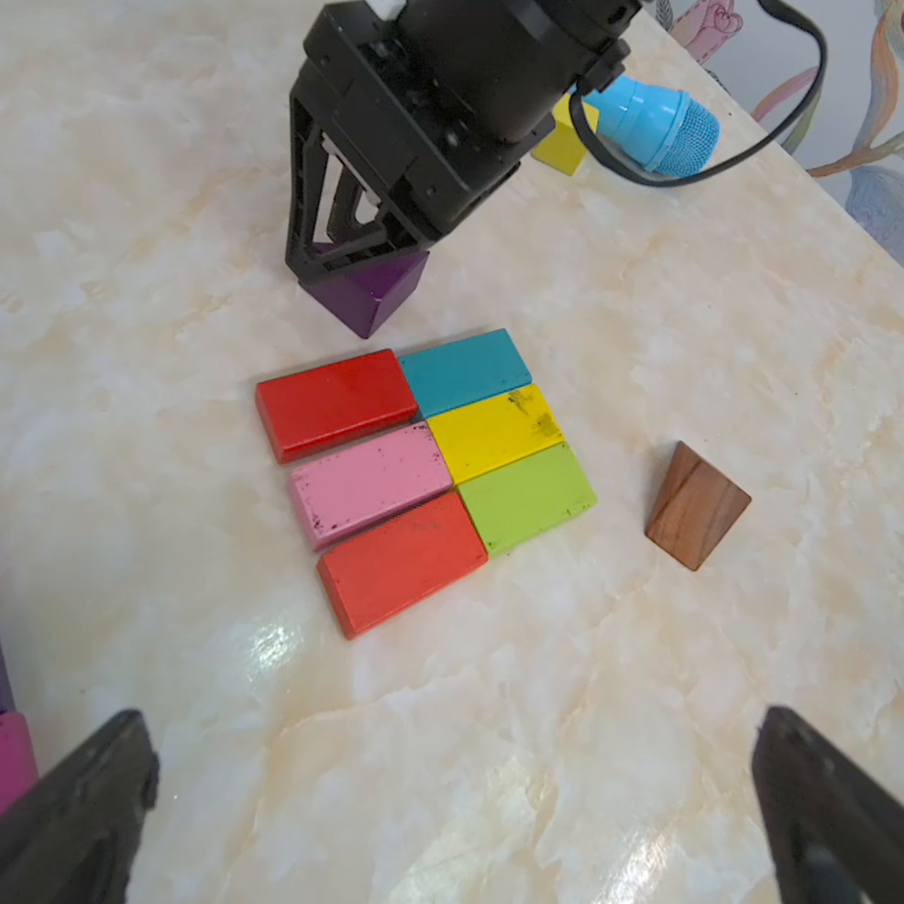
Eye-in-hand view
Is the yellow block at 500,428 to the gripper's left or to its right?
right
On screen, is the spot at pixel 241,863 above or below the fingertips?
below
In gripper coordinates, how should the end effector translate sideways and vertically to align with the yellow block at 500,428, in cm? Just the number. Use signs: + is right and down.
[1.9, 4.6]
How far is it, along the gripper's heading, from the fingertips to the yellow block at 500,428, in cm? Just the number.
17.5
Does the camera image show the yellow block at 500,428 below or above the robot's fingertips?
above
